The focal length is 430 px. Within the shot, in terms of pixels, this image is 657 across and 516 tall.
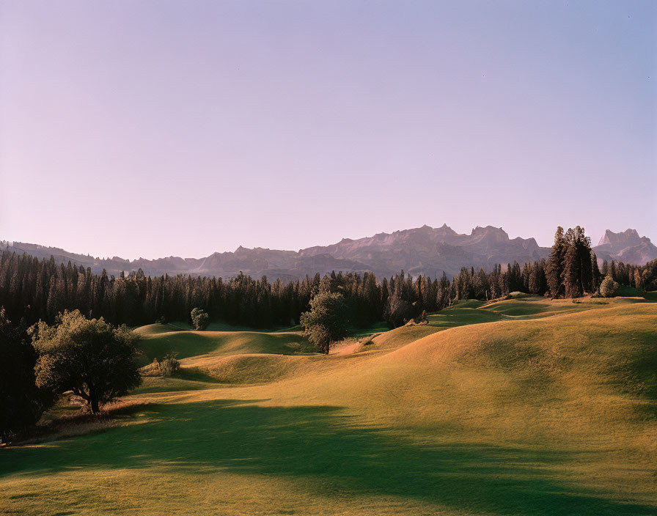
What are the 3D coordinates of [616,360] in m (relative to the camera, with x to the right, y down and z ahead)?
(21.93, 7.85, 32.53)

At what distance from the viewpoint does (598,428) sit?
80.1 feet

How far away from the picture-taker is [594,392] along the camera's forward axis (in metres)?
29.4

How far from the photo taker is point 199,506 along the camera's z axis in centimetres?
1681

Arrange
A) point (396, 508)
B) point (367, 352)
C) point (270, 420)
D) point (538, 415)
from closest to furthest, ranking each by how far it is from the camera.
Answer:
point (396, 508) → point (538, 415) → point (270, 420) → point (367, 352)

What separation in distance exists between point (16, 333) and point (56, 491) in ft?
110

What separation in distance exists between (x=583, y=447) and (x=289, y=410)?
20781 mm

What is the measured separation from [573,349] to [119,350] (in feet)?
147

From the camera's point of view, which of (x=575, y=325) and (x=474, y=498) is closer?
(x=474, y=498)

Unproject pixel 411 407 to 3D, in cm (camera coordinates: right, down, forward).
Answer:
(605, 1084, 3102)

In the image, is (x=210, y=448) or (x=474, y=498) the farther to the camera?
(x=210, y=448)

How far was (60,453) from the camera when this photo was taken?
1152 inches

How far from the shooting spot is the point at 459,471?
62.6 ft

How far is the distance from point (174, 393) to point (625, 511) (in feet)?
157

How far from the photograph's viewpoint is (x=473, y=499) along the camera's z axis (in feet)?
52.5

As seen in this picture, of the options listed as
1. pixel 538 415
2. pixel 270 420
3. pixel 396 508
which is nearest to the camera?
pixel 396 508

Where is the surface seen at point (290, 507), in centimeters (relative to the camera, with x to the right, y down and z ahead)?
(-146, 947, 1619)

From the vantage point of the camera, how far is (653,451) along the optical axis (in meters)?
21.0

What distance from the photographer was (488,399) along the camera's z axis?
3044 cm

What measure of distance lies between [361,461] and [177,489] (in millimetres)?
8795

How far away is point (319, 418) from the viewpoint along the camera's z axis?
3120cm

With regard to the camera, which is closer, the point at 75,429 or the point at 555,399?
the point at 555,399

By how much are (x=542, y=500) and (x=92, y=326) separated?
151 feet
